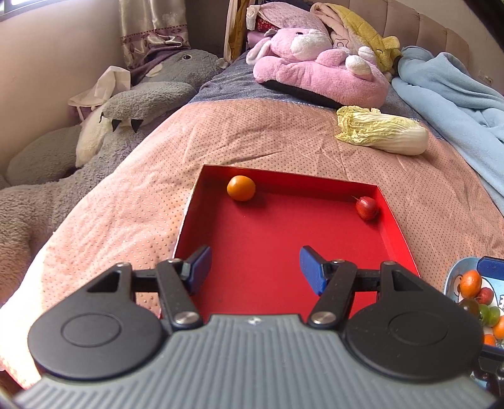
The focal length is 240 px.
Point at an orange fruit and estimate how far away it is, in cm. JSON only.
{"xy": [240, 187], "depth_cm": 26.9}
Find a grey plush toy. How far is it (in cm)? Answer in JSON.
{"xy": [151, 91], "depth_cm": 69.7}
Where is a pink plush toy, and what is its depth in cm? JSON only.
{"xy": [321, 65], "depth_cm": 49.0}
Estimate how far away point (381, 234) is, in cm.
26.8
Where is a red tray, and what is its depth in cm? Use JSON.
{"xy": [391, 232], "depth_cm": 25.2}
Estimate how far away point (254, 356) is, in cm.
4.6
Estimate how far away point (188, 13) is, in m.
1.167
